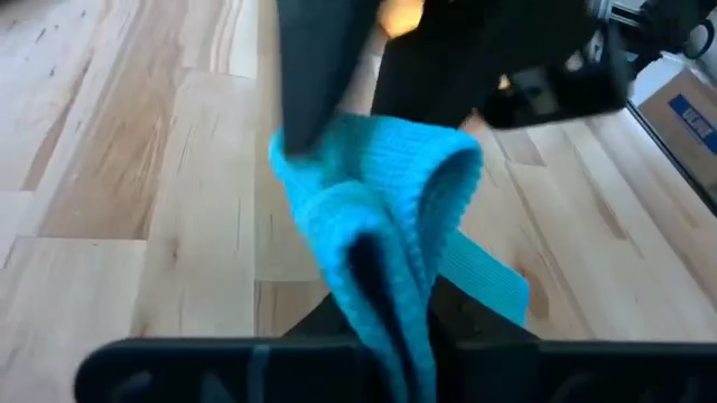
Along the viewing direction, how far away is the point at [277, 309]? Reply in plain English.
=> From the lens, the point at [277, 309] is about 15.3 cm away.
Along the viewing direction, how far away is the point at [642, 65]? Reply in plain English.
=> From the lens, the point at [642, 65] is about 58.8 cm away.
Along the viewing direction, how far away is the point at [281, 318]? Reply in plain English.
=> From the lens, the point at [281, 318] is about 15.1 cm away.
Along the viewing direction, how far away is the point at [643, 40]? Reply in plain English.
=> From the lens, the point at [643, 40] is about 56.4 cm away.
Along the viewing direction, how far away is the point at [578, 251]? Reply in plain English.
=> From the lens, the point at [578, 251] is about 23.8 cm away.
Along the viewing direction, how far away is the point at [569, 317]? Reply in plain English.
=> From the lens, the point at [569, 317] is about 20.2 cm away.
